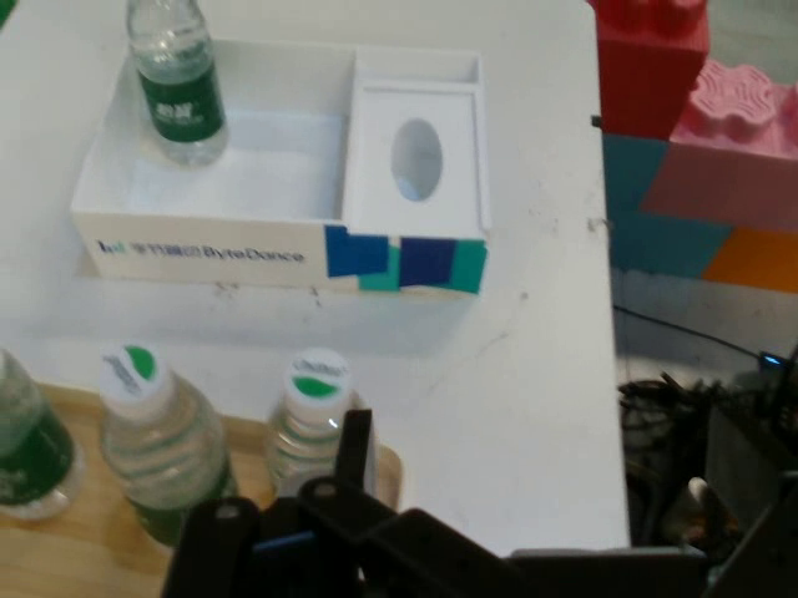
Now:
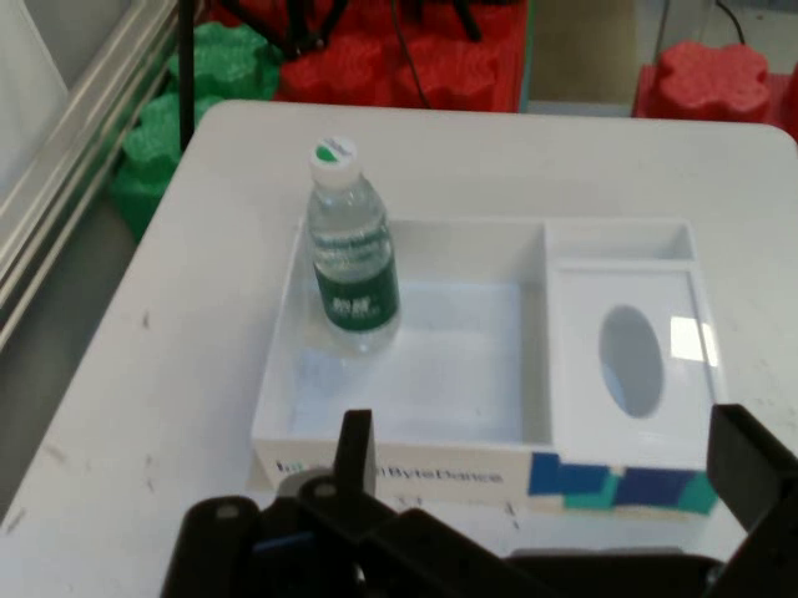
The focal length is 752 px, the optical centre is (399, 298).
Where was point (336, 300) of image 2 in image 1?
[159, 106]
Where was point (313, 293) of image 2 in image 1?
[144, 113]
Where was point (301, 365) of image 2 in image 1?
[131, 175]
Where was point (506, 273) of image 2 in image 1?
[328, 103]
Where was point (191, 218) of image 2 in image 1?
[28, 47]
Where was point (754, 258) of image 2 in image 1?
[544, 102]
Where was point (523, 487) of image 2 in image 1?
[323, 268]
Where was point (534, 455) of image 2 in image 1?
[326, 228]
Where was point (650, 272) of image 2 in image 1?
[442, 92]
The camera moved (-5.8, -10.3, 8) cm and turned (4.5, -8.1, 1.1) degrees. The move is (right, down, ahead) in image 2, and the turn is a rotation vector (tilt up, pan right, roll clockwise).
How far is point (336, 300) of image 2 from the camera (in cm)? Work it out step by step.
Match in image 1: (159, 106)
Lens distortion: small
Without the rotation = (159, 106) rotated by (-4.5, 8.1, -1.1) degrees = (272, 177)
Disparity in y = 177 - 300 = -123 px
Pixels from centre = 177 - 298 = -121 px
Depth = (focal length * move down - pixels from centre * move ahead) / disparity = (752 * (-10.3) - (-121) * 8) / (-123) = (-7745.6 - (-968)) / (-123) = -6777.6 / (-123) = 55.1 cm
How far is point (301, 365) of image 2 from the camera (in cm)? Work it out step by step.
Match in image 1: (131, 175)
Lens distortion: small
Without the rotation = (131, 175) rotated by (-4.5, 8.1, -1.1) degrees = (246, 243)
Disparity in y = 243 - 365 = -122 px
Pixels from centre = 243 - 298 = -55 px
Depth = (focal length * move down - pixels from centre * move ahead) / disparity = (752 * (-10.3) - (-55) * 8) / (-122) = (-7745.6 - (-440)) / (-122) = -7305.6 / (-122) = 59.9 cm
